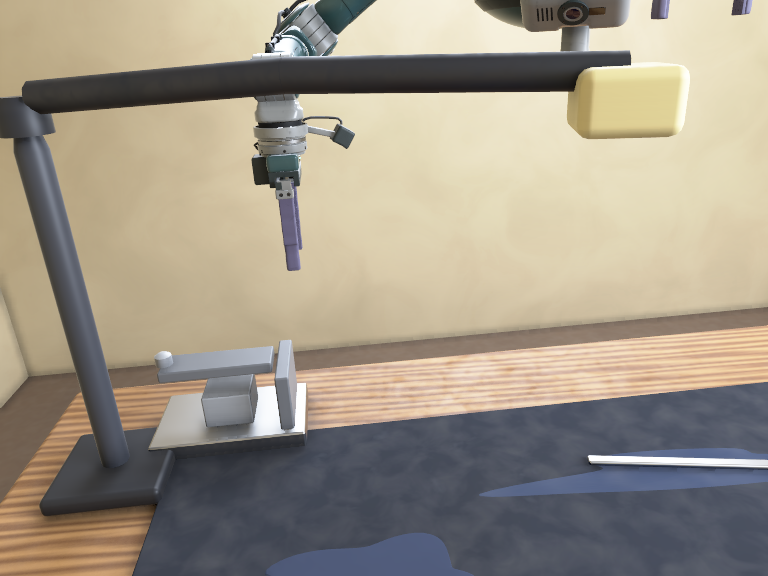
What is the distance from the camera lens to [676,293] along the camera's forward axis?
9.079ft

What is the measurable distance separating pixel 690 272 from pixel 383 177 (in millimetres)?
1503

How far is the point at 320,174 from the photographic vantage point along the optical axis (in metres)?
2.389

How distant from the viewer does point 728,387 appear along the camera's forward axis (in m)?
0.932

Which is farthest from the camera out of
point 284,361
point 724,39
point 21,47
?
point 724,39

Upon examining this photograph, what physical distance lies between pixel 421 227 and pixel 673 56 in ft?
3.971

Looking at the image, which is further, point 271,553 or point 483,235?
point 483,235

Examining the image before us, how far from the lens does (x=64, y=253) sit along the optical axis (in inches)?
27.05

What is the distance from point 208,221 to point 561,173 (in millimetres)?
1483

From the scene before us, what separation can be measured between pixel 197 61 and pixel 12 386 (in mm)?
1531

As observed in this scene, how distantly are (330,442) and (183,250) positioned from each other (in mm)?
1801

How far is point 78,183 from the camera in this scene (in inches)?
90.68

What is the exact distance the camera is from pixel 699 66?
2.388 m

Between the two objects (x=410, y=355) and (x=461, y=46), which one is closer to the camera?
(x=461, y=46)

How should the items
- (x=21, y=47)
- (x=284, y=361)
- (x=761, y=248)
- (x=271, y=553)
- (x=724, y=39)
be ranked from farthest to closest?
(x=761, y=248), (x=724, y=39), (x=21, y=47), (x=284, y=361), (x=271, y=553)

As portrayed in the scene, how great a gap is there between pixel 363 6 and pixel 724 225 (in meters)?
2.371

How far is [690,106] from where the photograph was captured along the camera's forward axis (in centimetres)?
244.5

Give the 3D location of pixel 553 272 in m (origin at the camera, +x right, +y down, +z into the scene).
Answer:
(0.763, -0.070, 2.660)

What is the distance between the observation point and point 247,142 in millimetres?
2313

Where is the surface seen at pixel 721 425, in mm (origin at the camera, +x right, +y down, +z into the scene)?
(482, 196, 843)

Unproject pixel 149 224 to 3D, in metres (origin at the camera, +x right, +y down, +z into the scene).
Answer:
(-0.949, -0.257, 2.391)

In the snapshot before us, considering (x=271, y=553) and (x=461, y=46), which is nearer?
(x=271, y=553)

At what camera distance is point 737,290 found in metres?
2.796
